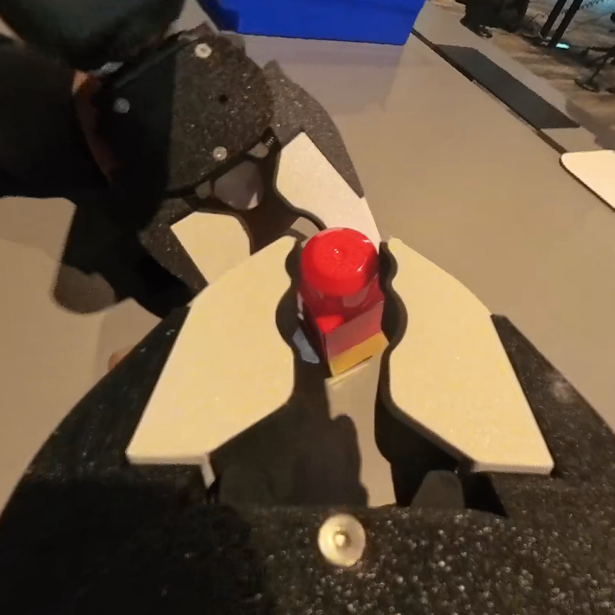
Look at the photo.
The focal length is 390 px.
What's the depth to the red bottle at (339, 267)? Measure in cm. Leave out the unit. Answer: 12.7
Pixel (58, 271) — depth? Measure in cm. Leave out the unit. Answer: 22.2
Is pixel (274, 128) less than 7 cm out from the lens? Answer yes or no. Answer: no
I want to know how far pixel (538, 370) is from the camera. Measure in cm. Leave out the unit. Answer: 7.5
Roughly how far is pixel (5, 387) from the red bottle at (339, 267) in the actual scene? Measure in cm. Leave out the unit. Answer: 15.9
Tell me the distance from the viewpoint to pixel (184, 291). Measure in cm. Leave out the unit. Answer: 22.8
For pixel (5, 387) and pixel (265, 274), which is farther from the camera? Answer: pixel (5, 387)
